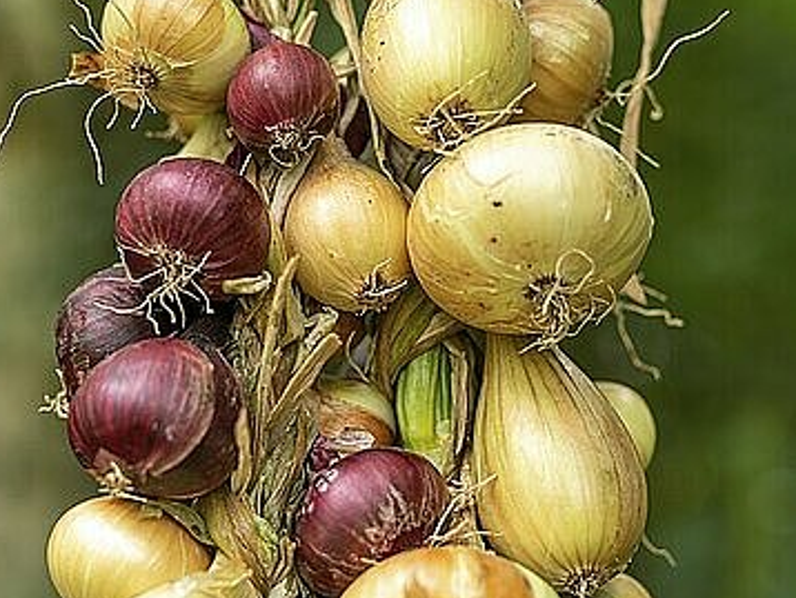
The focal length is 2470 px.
Question: Depth to the yellow onion at pixel x=443, y=34, please. (Unit: mm)
Answer: 865 mm

Question: For my lab report, what is the width of the red onion at pixel x=156, y=419 in mm?
Answer: 58 mm

Question: what is distance of the red onion at pixel x=156, y=419 to the camera
(Unit: mm)
Answer: 813 mm

Question: Using depth, how far is the red onion at pixel x=156, y=419 from the yellow onion at pixel x=443, y=34 in mm?
Answer: 169 mm

